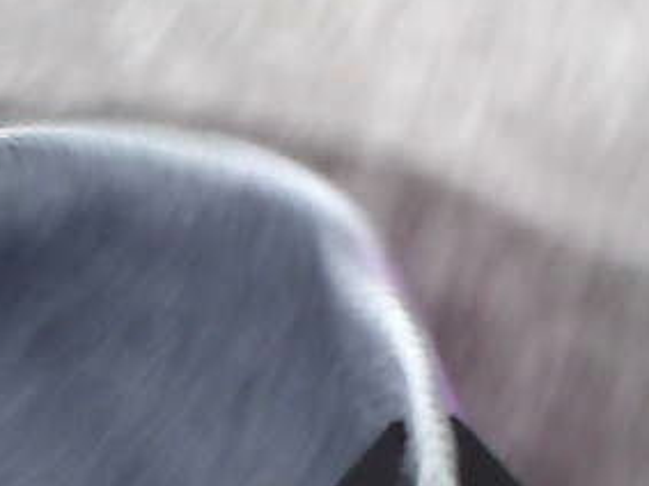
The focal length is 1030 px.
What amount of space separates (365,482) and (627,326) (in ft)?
0.155

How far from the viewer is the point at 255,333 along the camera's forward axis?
17.8 cm

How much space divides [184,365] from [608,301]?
82 mm

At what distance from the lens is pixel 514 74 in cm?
15.4

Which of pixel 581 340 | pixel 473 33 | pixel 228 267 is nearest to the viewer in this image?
pixel 581 340

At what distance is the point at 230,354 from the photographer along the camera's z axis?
182 millimetres

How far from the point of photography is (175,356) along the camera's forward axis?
0.190 meters

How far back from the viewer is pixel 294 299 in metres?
0.174

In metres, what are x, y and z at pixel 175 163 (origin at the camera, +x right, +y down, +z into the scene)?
(-0.027, -0.015, 0.196)

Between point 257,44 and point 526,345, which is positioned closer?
point 526,345

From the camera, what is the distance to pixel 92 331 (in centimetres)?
20.6

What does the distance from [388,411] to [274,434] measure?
0.025m

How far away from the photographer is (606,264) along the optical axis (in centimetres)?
13.9

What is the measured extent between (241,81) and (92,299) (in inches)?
2.05

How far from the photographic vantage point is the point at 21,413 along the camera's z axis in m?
0.216

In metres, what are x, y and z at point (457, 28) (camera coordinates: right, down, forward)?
(0.021, -0.034, 0.163)

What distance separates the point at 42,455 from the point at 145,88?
0.245ft

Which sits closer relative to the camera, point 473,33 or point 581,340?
point 581,340

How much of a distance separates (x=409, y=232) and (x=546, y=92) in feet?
0.102

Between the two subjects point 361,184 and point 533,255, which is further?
point 361,184

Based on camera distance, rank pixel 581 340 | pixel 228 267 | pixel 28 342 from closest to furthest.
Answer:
pixel 581 340 < pixel 228 267 < pixel 28 342

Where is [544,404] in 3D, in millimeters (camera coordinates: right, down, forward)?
(30, 22, 142)

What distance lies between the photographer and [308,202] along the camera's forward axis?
0.575ft
